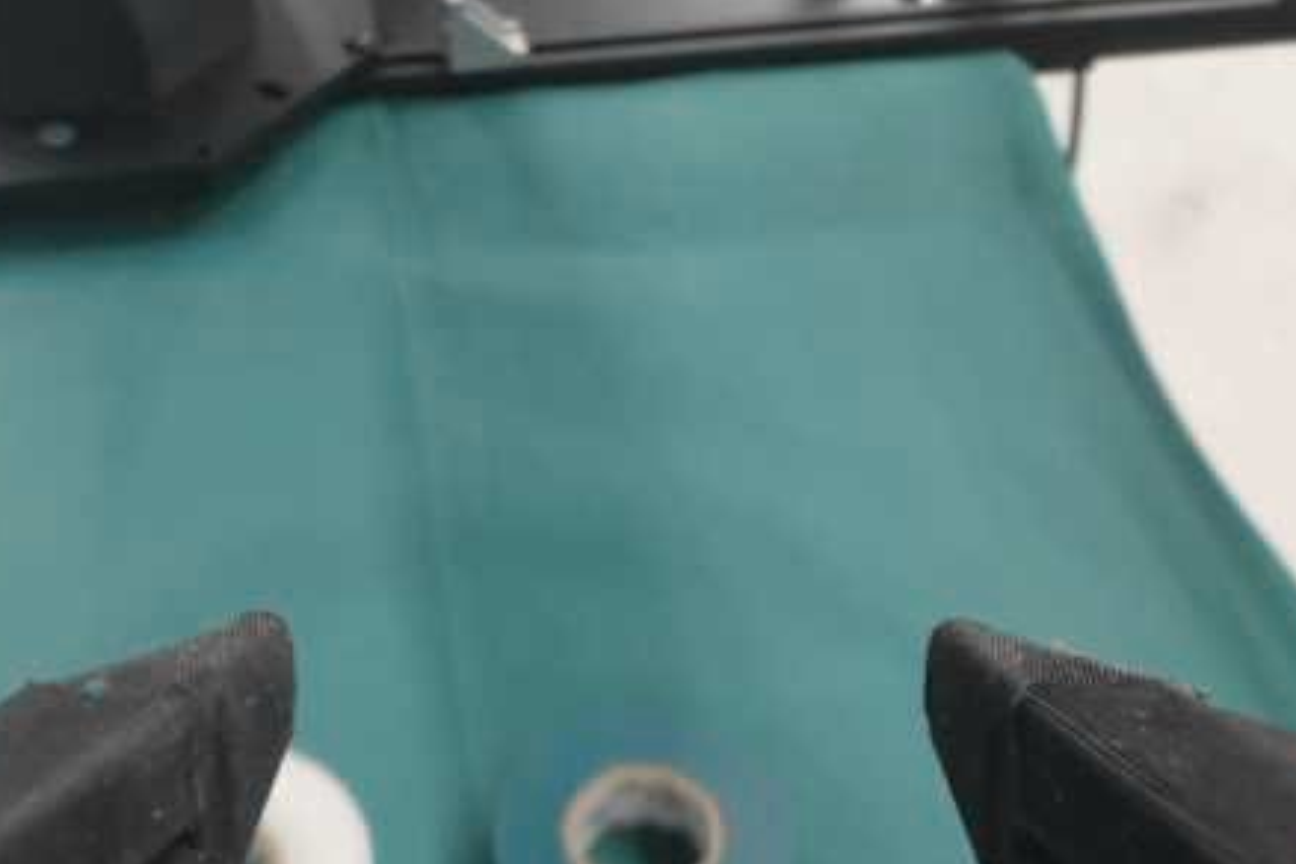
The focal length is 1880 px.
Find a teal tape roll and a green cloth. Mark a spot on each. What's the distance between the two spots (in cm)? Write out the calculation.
Teal tape roll: at (640, 853), depth ≈ 45.9 cm
Green cloth: at (667, 395), depth ≈ 57.9 cm
Difference in the image plane ≈ 12.4 cm
Depth difference = 57.9 - 45.9 = 12.0 cm
Distance = √(difference in the image plane² + depth difference²) = √(12.4² + 12.0²) = 17.3 cm
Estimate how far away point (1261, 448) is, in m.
1.779
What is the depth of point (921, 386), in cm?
58.6
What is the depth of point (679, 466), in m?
0.558
